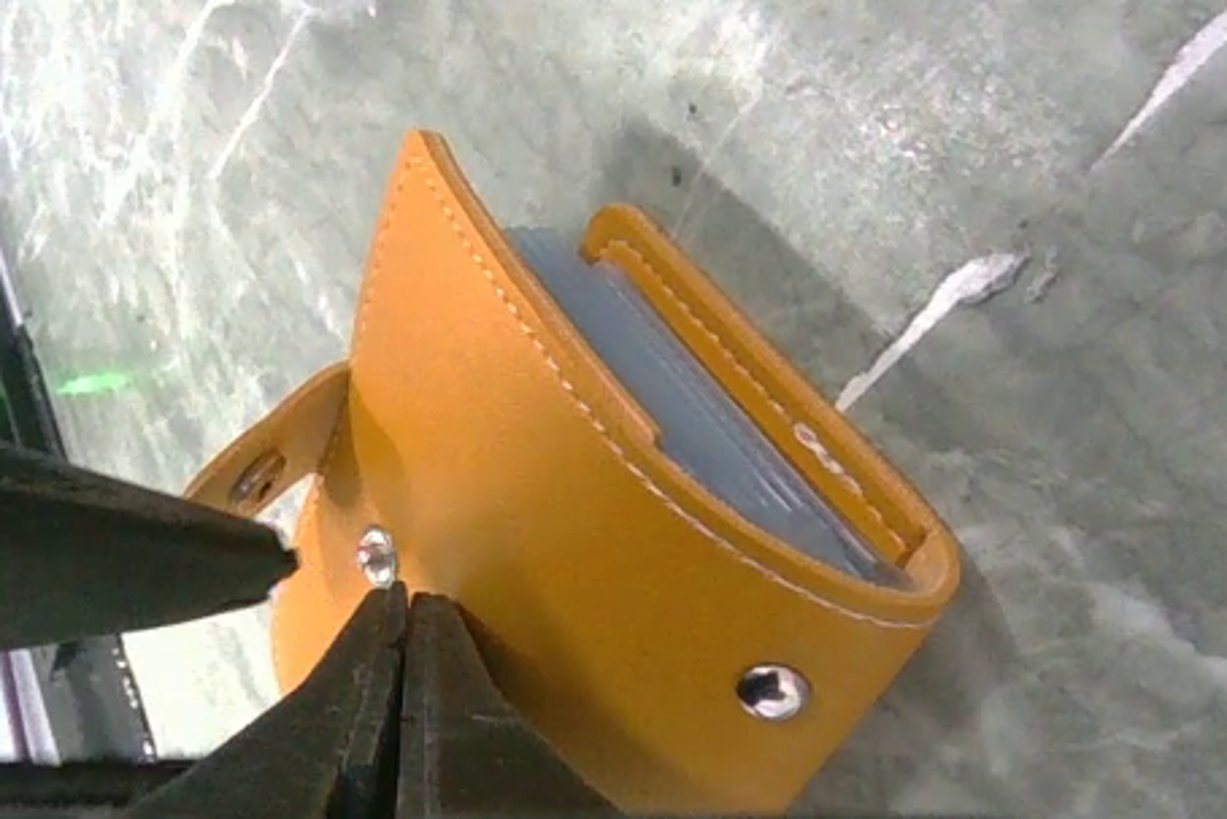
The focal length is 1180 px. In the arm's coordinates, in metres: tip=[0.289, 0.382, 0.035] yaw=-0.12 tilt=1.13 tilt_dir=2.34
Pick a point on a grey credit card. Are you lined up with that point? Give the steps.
Grey credit card: at (714, 441)
Spot straight below the gripper: (591, 577)
Error right in the picture ≈ 0.035 m
Error up in the picture ≈ 0.028 m
Picture right, in the arm's axes = (cos(yaw), sin(yaw)) = (cos(-0.12), sin(-0.12)) = (0.993, -0.120)
Picture up, in the arm's axes = (-sin(yaw), cos(yaw)) = (0.120, 0.993)
Move = error right × picture right + error up × picture up = 0.035 × (0.993, -0.120) + 0.028 × (0.120, 0.993) = (0.038, 0.024) m
Target = tip + move = (0.289, 0.382) + (0.038, 0.024) = (0.327, 0.406) m
Distance to move = √(0.038² + 0.024²) = 0.045 m
Lined up (within 0.02 m)? 0.045 ≥ 0.02, so no
